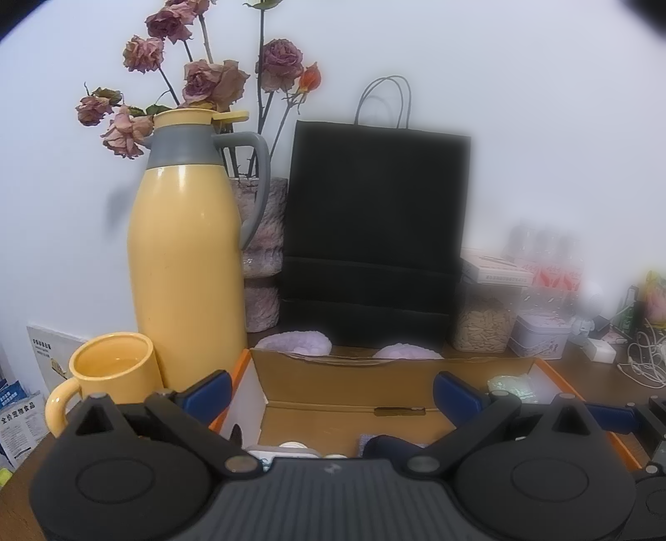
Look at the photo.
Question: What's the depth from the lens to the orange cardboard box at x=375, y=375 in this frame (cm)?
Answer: ~30.5 cm

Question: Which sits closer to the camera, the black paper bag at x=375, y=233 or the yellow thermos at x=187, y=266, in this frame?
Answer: the yellow thermos

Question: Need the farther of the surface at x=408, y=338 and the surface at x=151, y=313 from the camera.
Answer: the surface at x=408, y=338

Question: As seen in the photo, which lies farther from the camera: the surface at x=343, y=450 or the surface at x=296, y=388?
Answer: the surface at x=296, y=388

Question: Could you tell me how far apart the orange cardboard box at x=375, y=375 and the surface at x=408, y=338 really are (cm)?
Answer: ~17.0 cm

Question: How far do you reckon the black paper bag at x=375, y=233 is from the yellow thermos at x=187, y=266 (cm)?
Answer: ~25.3 cm

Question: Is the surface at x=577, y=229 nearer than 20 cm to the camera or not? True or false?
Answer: false

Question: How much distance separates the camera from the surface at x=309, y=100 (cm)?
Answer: ~45.1 cm

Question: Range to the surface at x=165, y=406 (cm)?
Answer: ~8.1 cm

